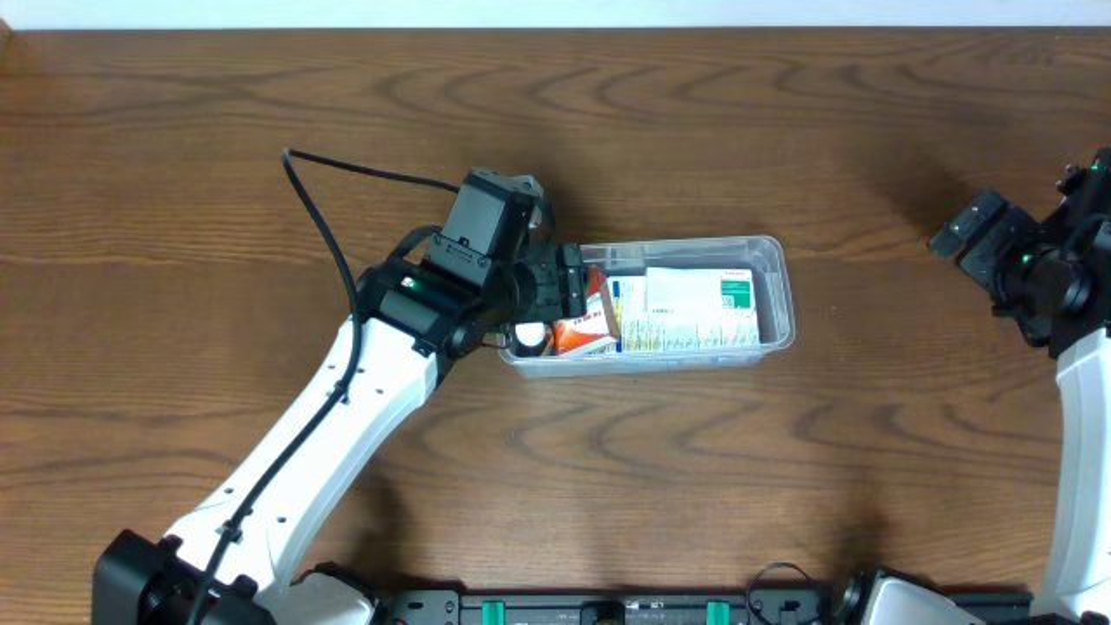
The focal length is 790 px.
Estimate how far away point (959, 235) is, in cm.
67.3
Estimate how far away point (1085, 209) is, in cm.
55.2
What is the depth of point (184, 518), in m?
0.423
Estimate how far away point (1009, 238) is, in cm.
64.9
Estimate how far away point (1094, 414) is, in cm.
45.9
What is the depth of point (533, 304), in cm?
68.6
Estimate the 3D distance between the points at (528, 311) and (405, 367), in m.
0.209
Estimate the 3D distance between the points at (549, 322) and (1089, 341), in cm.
38.7
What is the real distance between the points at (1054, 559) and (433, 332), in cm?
38.7
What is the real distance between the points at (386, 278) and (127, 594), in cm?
23.5
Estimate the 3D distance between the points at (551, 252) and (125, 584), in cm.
39.6
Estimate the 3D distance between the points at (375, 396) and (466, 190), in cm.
16.5
